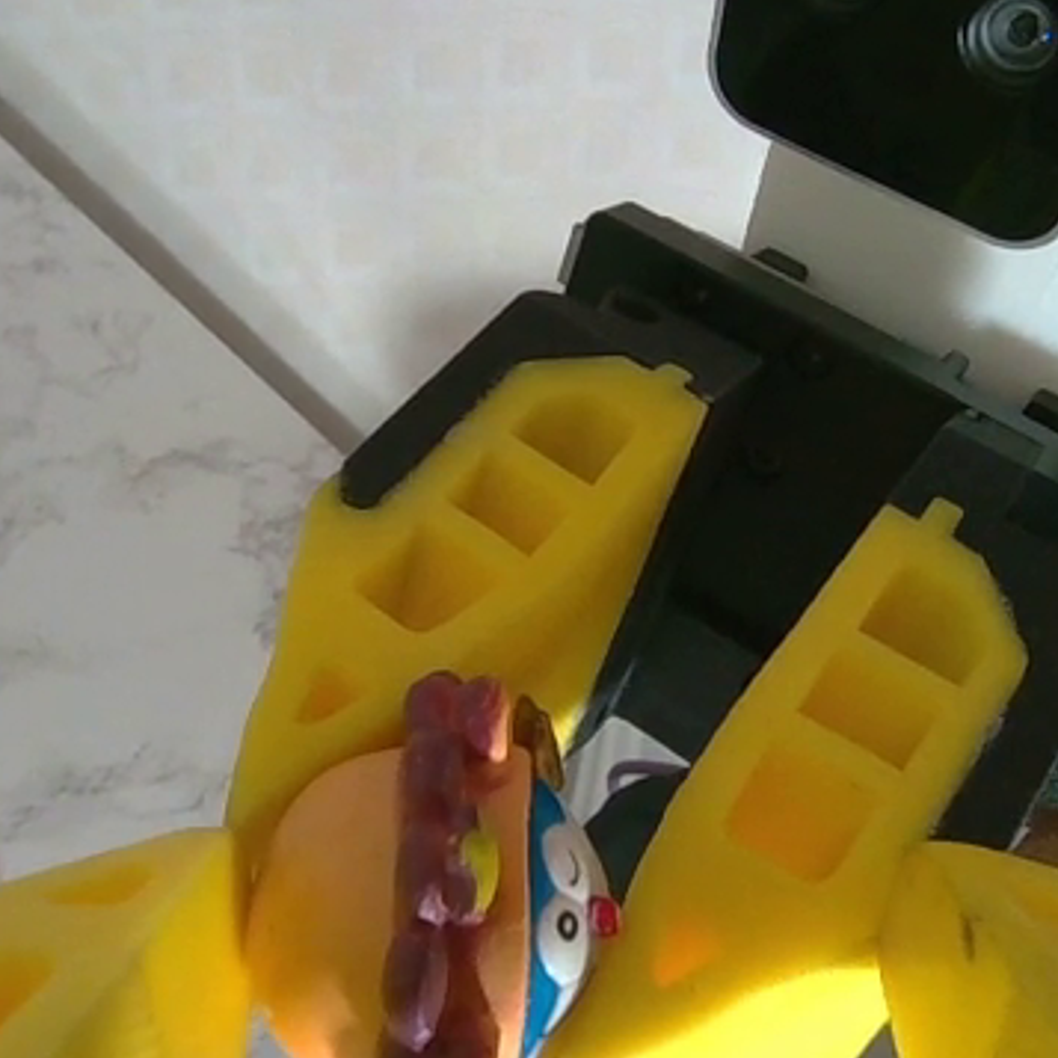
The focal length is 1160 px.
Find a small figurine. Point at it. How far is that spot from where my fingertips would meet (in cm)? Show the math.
Where the fingertips would meet: pixel (579, 899), depth ≈ 9.5 cm
Small figurine: pixel (431, 911), depth ≈ 7.5 cm
Ahead = object depth − fingertip depth = 7.5 − 9.5 = -2.0 cm
Right of the fingertips ≈ -1.0 cm
Down from the fingertips ≈ -0.5 cm
Total distance = √(ahead² + right² + down²) = √((-2.0)² + (-1.0)² + (-0.5)²) = 2.3 cm
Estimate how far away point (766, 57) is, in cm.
11.9
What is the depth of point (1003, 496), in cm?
11.9
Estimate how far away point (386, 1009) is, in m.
0.073
